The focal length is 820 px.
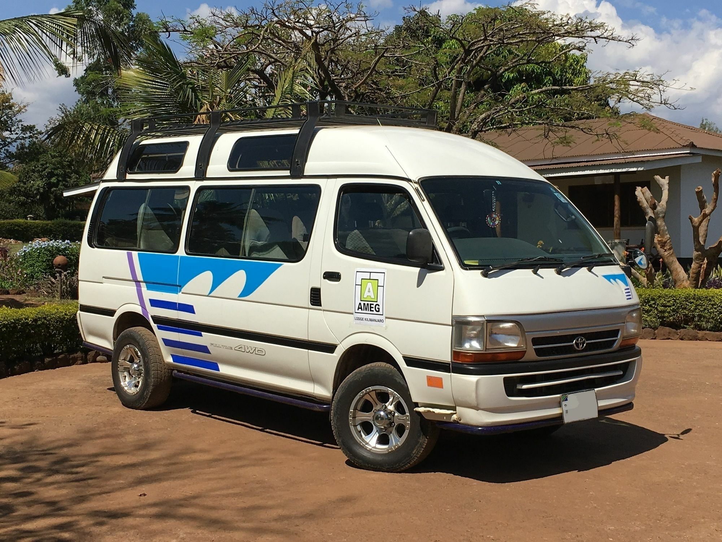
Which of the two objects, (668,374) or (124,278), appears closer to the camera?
(124,278)

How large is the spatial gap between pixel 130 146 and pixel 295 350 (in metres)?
3.25

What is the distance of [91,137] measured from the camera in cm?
1412

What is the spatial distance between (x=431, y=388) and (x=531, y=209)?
174cm

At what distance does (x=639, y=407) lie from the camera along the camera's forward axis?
26.2ft

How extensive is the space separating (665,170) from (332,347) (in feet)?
54.4

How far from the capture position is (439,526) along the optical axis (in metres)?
4.82

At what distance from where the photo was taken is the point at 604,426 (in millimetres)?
7301

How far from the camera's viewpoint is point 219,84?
1436cm

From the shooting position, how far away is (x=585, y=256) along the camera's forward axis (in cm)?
612

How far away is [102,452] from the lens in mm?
6480

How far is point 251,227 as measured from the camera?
688 centimetres

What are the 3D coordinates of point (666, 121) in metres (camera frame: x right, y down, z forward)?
(8.46, -4.13, 22.64)

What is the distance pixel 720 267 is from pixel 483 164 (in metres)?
13.5

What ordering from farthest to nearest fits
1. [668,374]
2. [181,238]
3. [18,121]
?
[18,121]
[668,374]
[181,238]

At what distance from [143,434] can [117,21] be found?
139 feet

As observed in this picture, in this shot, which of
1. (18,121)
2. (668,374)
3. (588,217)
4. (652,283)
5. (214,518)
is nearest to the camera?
(214,518)

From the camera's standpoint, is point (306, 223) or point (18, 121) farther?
point (18, 121)

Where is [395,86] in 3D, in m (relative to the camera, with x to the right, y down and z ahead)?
(0.73, -3.86, 17.09)

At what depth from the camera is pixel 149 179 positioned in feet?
26.3

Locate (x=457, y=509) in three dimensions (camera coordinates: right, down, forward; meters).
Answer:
(0.61, 1.49, 5.11)

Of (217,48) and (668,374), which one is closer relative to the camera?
(668,374)

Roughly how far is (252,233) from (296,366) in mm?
1218
